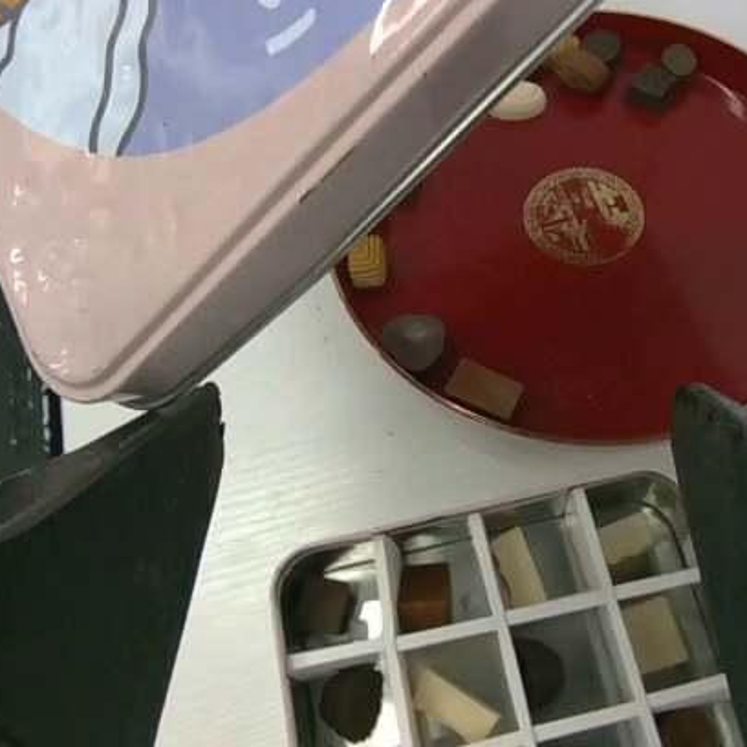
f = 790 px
> Is the round gold sign's width bigger than 100 millimetres?
[1] No
[2] Yes
[1] No
> What's the camera's distance to the red plate?
[1] 458 millimetres
[2] 264 millimetres
[1] 458 millimetres
> Distance of the chocolate at [350, 691] from the lens?
[1] 326 millimetres
[2] 227 millimetres
[3] 669 millimetres
[4] 467 millimetres
[1] 326 millimetres
